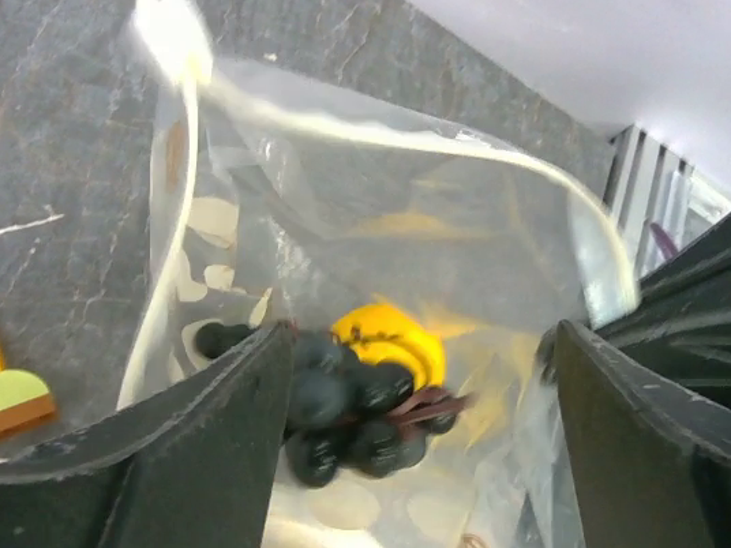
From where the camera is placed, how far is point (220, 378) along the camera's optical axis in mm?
108

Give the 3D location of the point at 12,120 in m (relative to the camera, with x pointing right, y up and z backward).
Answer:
(-0.221, 0.097, -0.394)

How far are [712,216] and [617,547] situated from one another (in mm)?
628

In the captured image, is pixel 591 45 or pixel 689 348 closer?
pixel 689 348

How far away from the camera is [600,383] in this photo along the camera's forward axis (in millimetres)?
102

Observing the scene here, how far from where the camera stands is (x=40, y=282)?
14.53 inches

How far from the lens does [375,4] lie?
0.538 meters

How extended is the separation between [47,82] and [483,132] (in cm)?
34.2

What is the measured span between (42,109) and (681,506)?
437 millimetres

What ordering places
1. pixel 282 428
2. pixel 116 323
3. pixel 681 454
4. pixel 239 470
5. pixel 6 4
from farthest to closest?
pixel 6 4 → pixel 116 323 → pixel 282 428 → pixel 239 470 → pixel 681 454

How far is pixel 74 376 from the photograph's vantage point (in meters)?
0.358

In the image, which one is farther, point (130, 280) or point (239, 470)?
point (130, 280)

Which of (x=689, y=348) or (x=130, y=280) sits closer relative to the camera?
(x=689, y=348)

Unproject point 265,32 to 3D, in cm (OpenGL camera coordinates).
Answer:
(-8.0, 19.7, -48.4)

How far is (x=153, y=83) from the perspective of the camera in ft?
1.431

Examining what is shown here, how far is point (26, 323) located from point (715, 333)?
355 mm

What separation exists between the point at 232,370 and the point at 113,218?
1.044ft

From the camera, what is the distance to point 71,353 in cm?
36.2

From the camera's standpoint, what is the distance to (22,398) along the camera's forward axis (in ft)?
1.044

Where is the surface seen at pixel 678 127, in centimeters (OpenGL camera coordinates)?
(33.3, 15.6, -59.0)

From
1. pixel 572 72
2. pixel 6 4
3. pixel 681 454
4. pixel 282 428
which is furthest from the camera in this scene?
pixel 572 72

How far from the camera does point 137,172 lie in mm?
410
